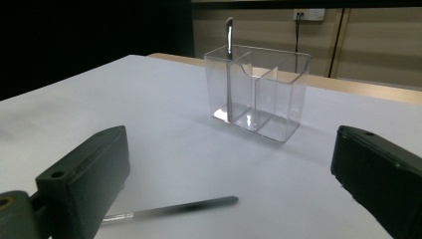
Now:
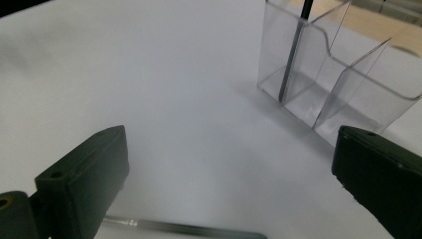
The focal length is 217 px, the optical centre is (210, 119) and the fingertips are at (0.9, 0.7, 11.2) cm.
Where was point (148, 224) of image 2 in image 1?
[144, 212]
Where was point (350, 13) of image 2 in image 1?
[254, 58]
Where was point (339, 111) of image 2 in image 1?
[270, 119]
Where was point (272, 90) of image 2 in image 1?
[222, 116]
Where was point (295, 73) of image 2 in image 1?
[234, 103]
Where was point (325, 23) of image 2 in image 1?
[241, 62]
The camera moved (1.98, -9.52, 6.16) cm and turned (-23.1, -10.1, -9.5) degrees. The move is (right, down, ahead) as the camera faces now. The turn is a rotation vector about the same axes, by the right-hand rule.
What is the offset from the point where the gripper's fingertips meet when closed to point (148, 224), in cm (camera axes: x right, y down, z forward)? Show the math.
Match in image 1: (144, 212)
Lens distortion: small
Corrected for the turn = (144, 212) rotated by (23.1, 10.1, 9.5) degrees = (182, 110)
Parallax in y = 110 − 224 = -114 px
Pixels from centre = 110 − 119 = -9 px
Depth = (focal length × move down − pixels from centre × move ahead) ÷ parallax = (217 × (-9.52) − (-9) × 6.16) ÷ (-114) = (-2065.84 − (-55.44)) ÷ (-114) = -2010.4 ÷ (-114) = 17.6 cm
Right of the camera = (x − centre x) × depth ÷ focal length = (148 − 210) × 17.6 ÷ 217 = -5.0 cm
Down from the camera = (y − centre y) × depth ÷ focal length = (224 − 119) × 17.6 ÷ 217 = 8.5 cm
Offset = (right, down, depth) − fingertips = (-5.0, 8.5, 17.6) − (0.9, 0.7, 11.2) = (-5.9, 7.8, 6.4) cm
If I closed now, would that point be between the fingertips? no
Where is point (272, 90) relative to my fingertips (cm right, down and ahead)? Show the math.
Match in image 1: (222, 116)
Lens distortion: small
Corrected for the turn = (222, 116) rotated by (23.1, 10.1, 9.5) degrees = (273, 28)
Parallax in y = 28 − 90 = -62 px
Pixels from centre = 28 − 119 = -91 px
Depth = (focal length × move down − pixels from centre × move ahead) ÷ parallax = (217 × (-9.52) − (-91) × 6.16) ÷ (-62) = (-2065.84 − (-560.56)) ÷ (-62) = -1505.28 ÷ (-62) = 24.3 cm
Right of the camera = (x − centre x) × depth ÷ focal length = (272 − 210) × 24.3 ÷ 217 = 6.9 cm
Down from the camera = (y − centre y) × depth ÷ focal length = (90 − 119) × 24.3 ÷ 217 = -3.2 cm
Offset = (right, down, depth) − fingertips = (6.9, -3.2, 24.3) − (0.9, 0.7, 11.2) = (6.0, -3.9, 13.1) cm
If I closed now, would that point be between the fingertips? no
